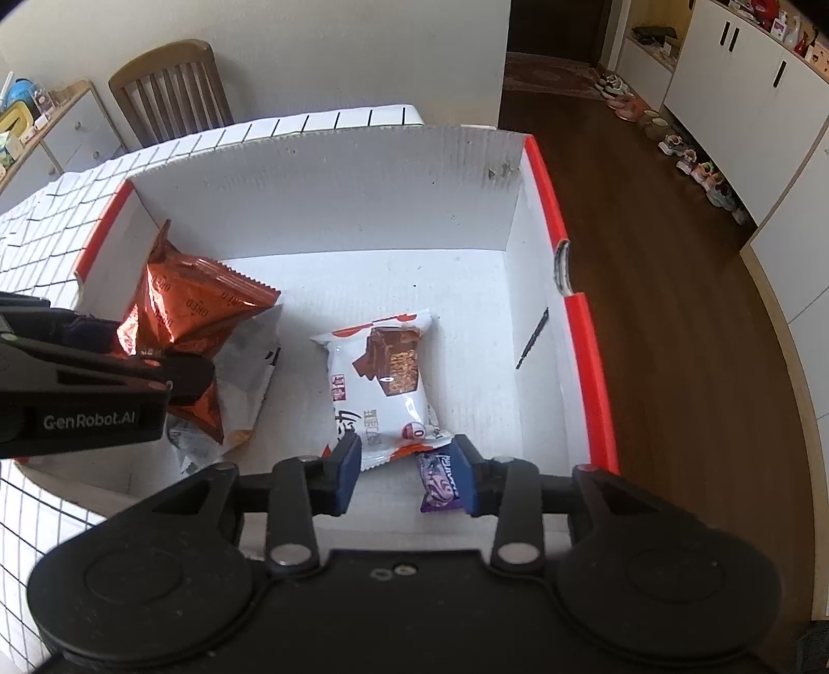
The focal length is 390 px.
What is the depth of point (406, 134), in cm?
19.7
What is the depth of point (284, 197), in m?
0.24
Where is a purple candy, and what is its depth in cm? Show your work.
Pixel: (436, 464)
Endpoints: (434, 450), (441, 511)
Apparent size = √((441 − 434)² + (511 − 450)²) = 61 px
True size ≈ 3.4 cm
Distance from the camera = focal length × true size ÷ apparent size = 390 × 3.4 ÷ 61 = 21.7 cm
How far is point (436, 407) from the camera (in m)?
0.23
